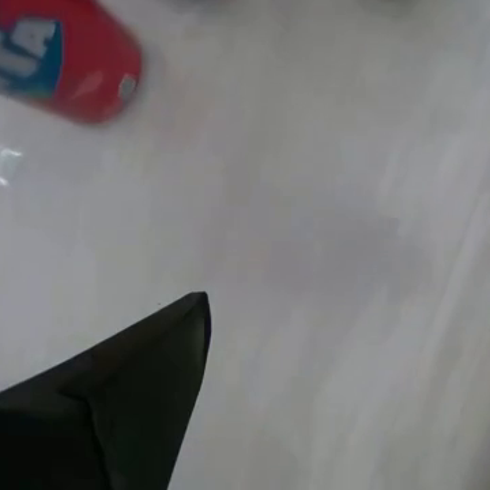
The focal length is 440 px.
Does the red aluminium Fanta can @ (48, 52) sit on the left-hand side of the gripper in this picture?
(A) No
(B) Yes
B
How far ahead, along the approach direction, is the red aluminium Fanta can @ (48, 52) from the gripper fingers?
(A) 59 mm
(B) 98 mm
B
